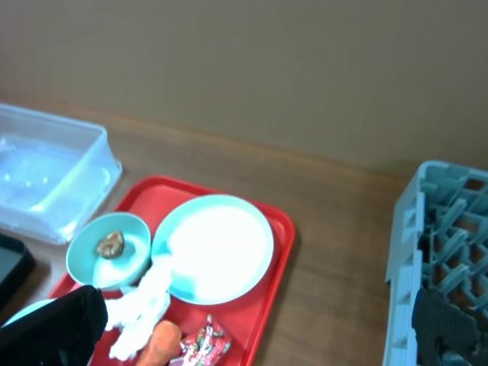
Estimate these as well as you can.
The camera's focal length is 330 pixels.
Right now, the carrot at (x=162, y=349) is 37 centimeters from the gripper tips.
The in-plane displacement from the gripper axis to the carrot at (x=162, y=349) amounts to 12 centimeters left and 28 centimeters down.
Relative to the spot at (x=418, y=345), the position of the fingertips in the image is higher.
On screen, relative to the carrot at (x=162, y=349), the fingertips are higher.
